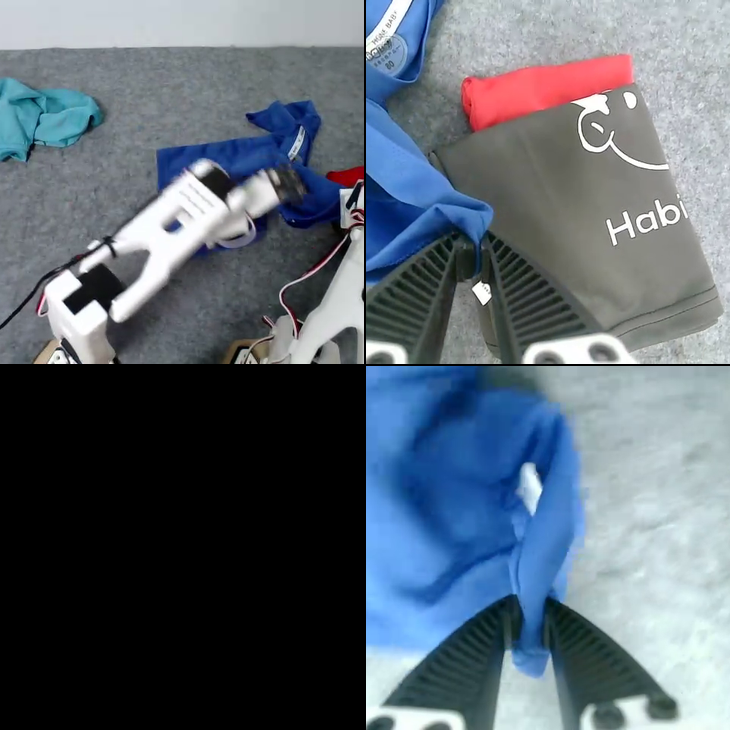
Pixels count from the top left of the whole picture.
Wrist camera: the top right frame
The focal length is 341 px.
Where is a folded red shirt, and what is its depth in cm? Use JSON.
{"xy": [546, 88], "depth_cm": 25.8}
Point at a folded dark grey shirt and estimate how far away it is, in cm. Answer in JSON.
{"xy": [577, 227], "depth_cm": 21.5}
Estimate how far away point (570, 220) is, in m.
0.213
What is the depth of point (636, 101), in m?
0.226
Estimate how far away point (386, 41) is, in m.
0.240
